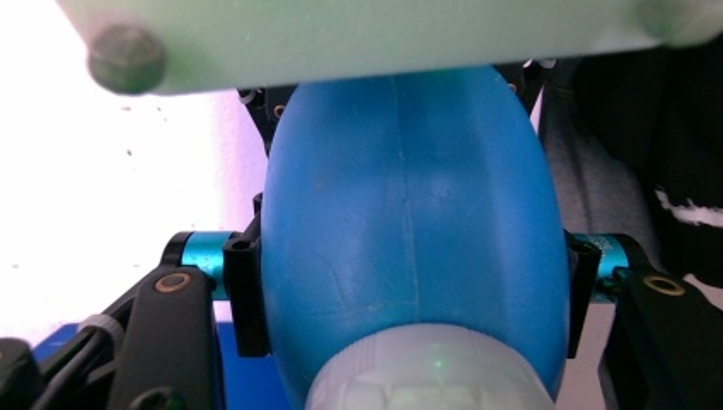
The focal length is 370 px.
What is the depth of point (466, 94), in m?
0.070
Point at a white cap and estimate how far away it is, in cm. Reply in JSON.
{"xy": [420, 366], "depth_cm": 5.3}
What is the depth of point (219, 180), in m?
0.274
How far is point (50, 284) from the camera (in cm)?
30.7
